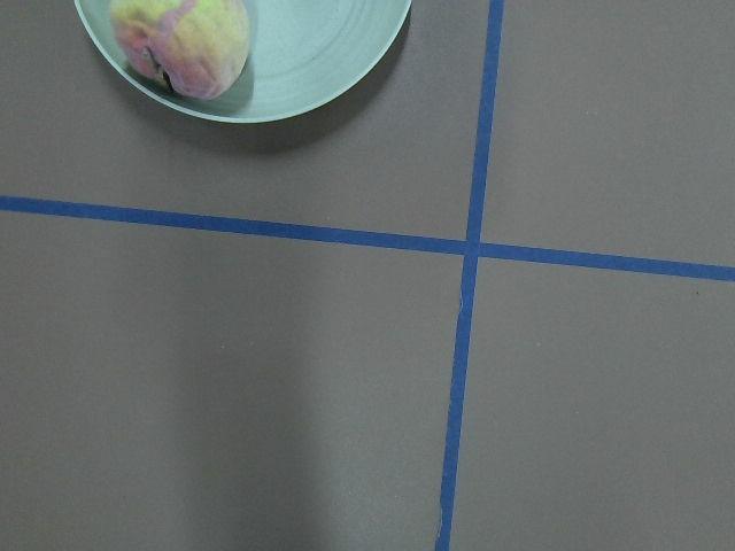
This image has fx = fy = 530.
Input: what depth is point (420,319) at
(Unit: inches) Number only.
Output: 14.9
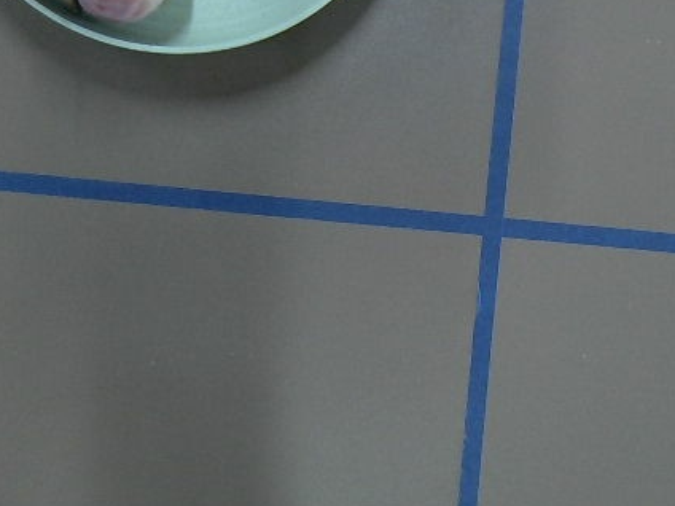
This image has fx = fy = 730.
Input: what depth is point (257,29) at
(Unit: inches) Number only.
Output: 14.2
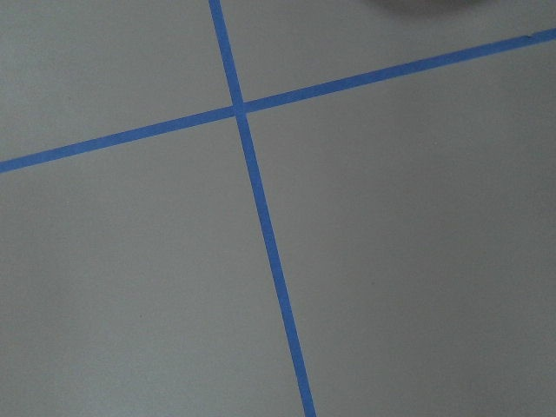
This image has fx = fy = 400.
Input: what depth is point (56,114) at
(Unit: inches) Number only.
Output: 15.0
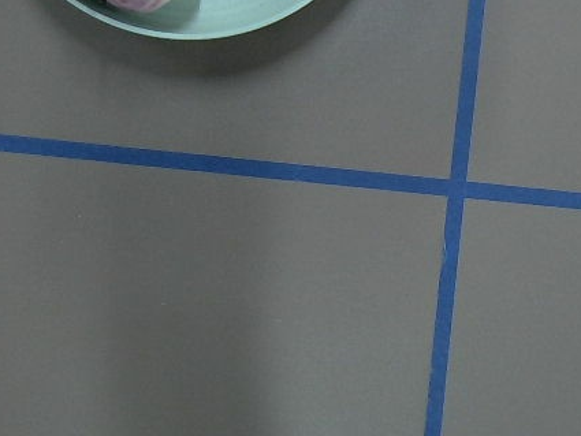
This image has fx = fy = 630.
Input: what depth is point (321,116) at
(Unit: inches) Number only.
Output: 14.8
